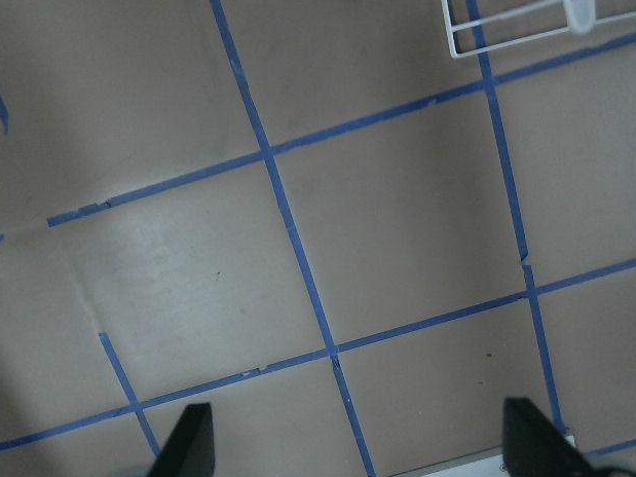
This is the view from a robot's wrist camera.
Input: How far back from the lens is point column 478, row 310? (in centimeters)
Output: 54.9 cm or so.
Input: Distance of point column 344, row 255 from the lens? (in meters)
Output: The depth is 0.531 m.
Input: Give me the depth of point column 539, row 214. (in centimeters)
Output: Depth: 52.1 cm.
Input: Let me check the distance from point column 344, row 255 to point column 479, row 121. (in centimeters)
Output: Roughly 19.9 cm.
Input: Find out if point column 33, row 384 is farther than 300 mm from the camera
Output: Yep.
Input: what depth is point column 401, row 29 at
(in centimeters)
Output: Estimated at 47.2 cm.
